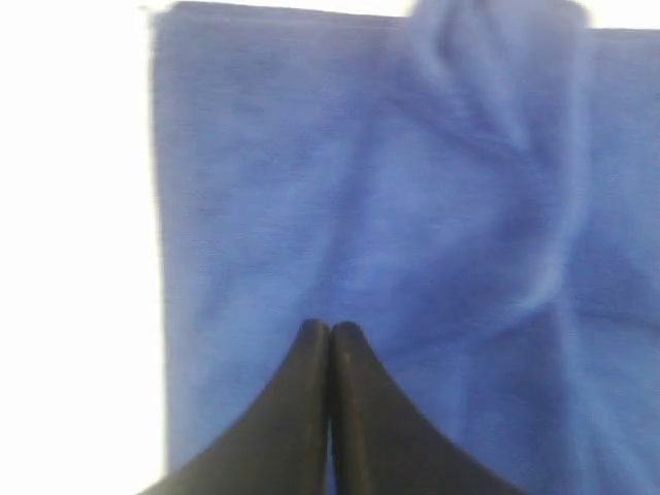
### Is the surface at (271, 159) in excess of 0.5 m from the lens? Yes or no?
no

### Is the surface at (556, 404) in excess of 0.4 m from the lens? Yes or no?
no

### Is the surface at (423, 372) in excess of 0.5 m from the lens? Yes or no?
no

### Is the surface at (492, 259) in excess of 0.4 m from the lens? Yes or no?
no

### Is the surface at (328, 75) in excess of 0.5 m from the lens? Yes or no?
no

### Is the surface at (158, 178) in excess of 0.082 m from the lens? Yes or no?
yes

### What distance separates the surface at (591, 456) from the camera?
about 0.199 m

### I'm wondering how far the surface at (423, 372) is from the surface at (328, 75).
about 0.127 m

